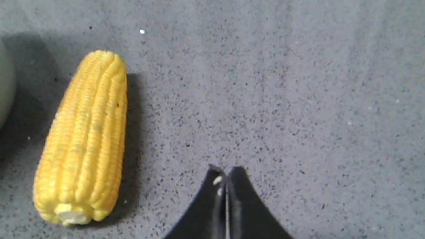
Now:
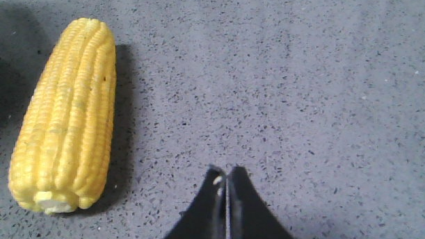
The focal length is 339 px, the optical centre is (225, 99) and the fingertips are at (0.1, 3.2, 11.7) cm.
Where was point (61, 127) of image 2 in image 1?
[81, 147]
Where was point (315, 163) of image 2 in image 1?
[305, 182]
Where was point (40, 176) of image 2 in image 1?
[62, 190]
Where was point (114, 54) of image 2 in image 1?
[126, 82]
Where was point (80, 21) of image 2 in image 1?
[96, 53]
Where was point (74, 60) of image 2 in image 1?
[91, 88]
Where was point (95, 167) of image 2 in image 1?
[109, 183]
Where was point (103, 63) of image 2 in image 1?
[116, 91]
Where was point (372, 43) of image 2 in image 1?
[357, 74]
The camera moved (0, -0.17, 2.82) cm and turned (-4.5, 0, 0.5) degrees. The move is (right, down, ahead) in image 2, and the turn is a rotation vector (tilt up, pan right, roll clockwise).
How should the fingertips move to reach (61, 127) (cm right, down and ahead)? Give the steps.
Same point in image 1: (81, 147)
Lens distortion: small
Corrected for the turn = (81, 147) rotated by (4.5, 0, -0.5) degrees = (82, 121)
Parallax in x = 82 − 61 = 21 px
Pixels from centre = 82 − 225 = -143 px
Depth = (focal length × move right − pixels from centre × move ahead) ÷ parallax = (339 × 0 − (-143) × 2.82) ÷ 21 = (0 − (-403.26)) ÷ 21 = 403.26 ÷ 21 = 19.2 cm
Right of the camera = (x − centre x) × depth ÷ focal length = (61 − 225) × 19.2 ÷ 339 = -9.3 cm
Down from the camera = (y − centre y) × depth ÷ focal length = (127 − 99) × 19.2 ÷ 339 = 1.6 cm
Offset = (right, down, depth) − fingertips = (-9.3, 1.6, 19.2) − (0.1, 3.2, 11.7) = (-9.4, -1.6, 7.5) cm
Would the fingertips close on that exact spot? no
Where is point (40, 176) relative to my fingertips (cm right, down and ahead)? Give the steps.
Same point in image 1: (62, 190)
Lens distortion: small
Corrected for the turn = (62, 190) rotated by (4.5, 0, -0.5) degrees = (66, 163)
Parallax in x = 66 − 40 = 26 px
Pixels from centre = 66 − 225 = -159 px
Depth = (focal length × move right − pixels from centre × move ahead) ÷ parallax = (339 × 0 − (-159) × 2.82) ÷ 26 = (0 − (-448.38)) ÷ 26 = 448.38 ÷ 26 = 17.2 cm
Right of the camera ≈ -9.2 cm
Down from the camera ≈ 3.9 cm
Offset = (right, down, depth) − fingertips = (-9.2, 3.9, 17.2) − (0.1, 3.2, 11.7) = (-9.3, 0.7, 5.5) cm
Would the fingertips close on that exact spot? no
